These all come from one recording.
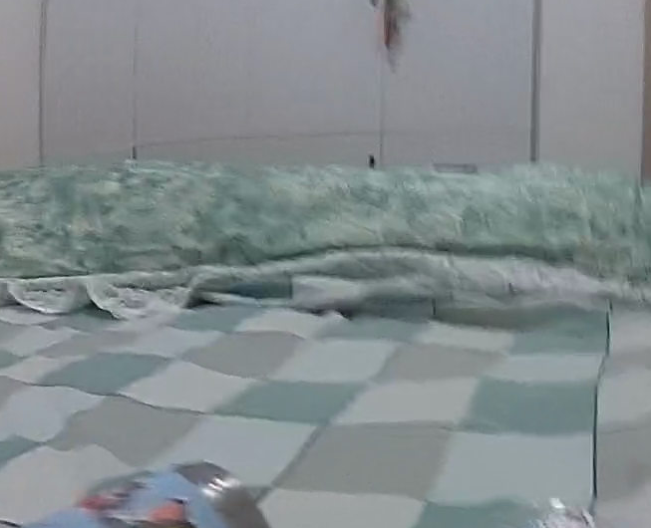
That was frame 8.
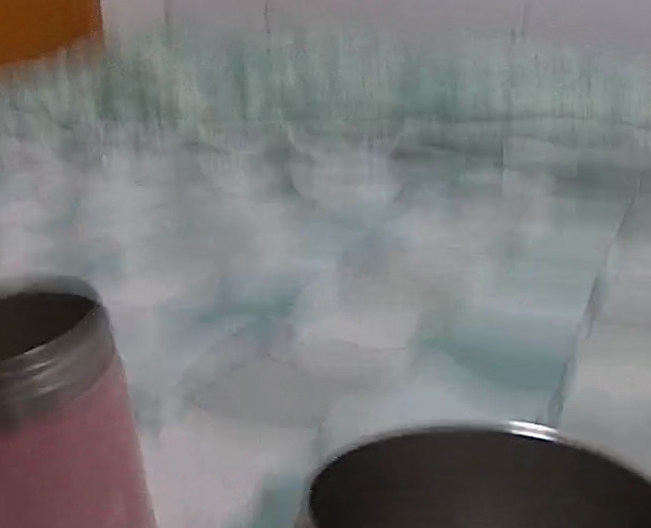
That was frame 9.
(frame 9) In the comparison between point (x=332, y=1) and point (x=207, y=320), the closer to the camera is point (x=207, y=320).
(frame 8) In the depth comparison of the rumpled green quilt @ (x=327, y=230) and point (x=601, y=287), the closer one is point (x=601, y=287).
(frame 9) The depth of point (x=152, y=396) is 41.5 centimeters.
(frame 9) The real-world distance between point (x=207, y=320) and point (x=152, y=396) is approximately 11.8 centimeters.
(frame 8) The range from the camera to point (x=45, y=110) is 252.2 centimeters.
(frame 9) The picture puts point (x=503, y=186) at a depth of 90.1 centimeters.
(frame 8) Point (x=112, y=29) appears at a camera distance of 238.7 centimeters.
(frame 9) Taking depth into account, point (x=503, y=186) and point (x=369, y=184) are 17.0 centimeters apart.
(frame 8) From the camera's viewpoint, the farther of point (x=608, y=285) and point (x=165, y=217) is point (x=165, y=217).
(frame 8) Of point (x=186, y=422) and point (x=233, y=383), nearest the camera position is point (x=186, y=422).
